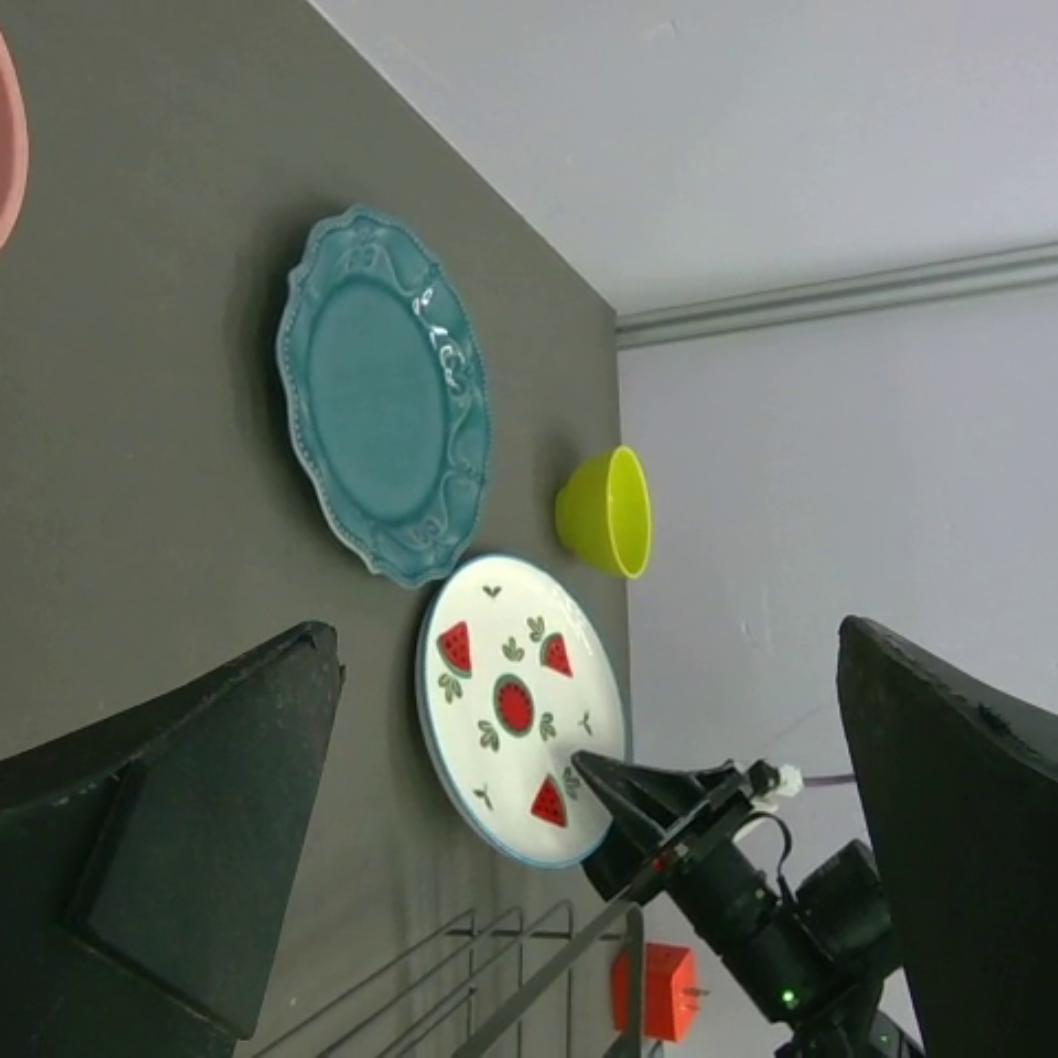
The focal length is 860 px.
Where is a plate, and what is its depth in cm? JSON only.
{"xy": [378, 347], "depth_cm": 48.4}
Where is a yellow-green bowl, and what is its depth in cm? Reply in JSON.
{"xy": [602, 505], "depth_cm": 68.3}
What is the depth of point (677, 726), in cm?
88.6
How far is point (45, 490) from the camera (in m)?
0.30
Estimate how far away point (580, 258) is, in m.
0.80
